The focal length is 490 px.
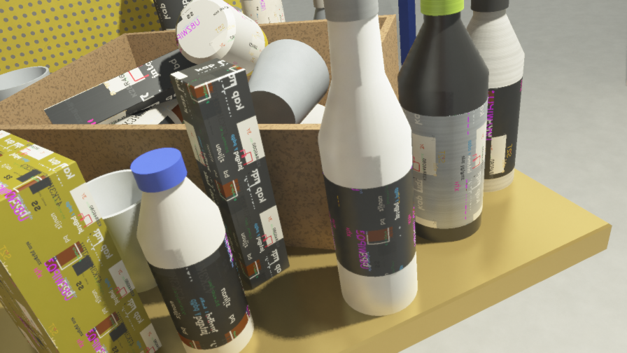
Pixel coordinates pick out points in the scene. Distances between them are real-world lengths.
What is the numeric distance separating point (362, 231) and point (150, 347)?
181 mm

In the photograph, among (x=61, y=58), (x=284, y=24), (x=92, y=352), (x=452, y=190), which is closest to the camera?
(x=92, y=352)

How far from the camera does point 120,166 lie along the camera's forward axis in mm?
450

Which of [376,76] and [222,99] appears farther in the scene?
[222,99]

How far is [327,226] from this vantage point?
42.2 centimetres

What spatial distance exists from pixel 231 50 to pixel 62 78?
0.24 m

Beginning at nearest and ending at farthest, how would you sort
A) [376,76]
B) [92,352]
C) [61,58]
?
1. [376,76]
2. [92,352]
3. [61,58]

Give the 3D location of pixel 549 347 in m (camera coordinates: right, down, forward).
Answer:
(0.486, 0.351, 1.009)

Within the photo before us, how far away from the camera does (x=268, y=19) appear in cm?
87.9

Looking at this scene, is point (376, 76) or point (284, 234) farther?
point (284, 234)

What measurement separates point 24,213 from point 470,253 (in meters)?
0.32

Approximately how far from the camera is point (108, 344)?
331mm

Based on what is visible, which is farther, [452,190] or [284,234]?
[284,234]

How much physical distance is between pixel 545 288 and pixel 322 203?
0.93m

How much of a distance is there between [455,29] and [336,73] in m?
0.11

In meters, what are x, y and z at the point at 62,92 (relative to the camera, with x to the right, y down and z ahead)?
(-0.310, -0.104, 0.606)

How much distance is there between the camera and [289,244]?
1.463ft

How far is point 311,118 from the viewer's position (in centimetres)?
63.5

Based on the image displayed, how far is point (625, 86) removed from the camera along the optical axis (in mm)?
1921

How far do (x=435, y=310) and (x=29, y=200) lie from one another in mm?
278

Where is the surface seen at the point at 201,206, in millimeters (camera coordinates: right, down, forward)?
(-69, 18, 304)

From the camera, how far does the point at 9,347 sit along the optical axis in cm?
39.1

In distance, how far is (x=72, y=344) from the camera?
0.31 m
